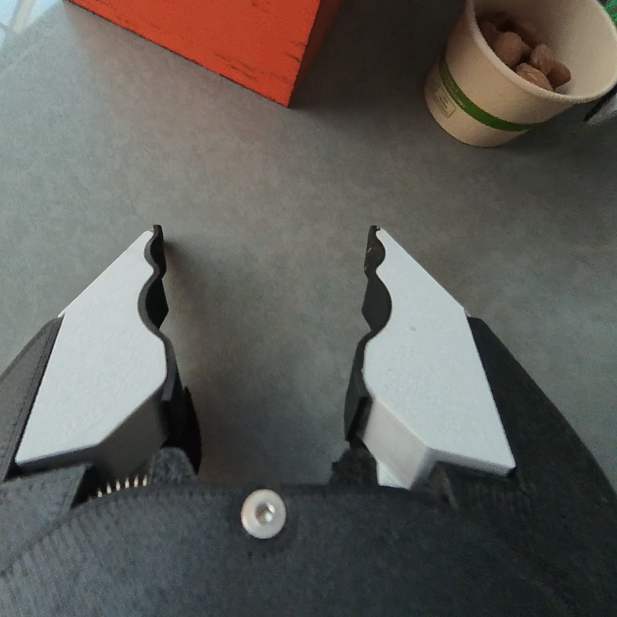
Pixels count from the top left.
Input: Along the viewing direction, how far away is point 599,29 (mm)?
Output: Approximately 169 millimetres.
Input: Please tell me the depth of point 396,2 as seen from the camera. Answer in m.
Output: Approximately 0.200 metres.
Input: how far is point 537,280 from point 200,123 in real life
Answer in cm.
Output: Approximately 18.2 centimetres.
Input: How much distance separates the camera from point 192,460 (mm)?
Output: Approximately 136 millimetres.
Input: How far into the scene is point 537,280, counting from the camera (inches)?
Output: Approximately 7.5 inches.
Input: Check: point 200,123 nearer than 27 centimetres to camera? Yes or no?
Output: Yes.
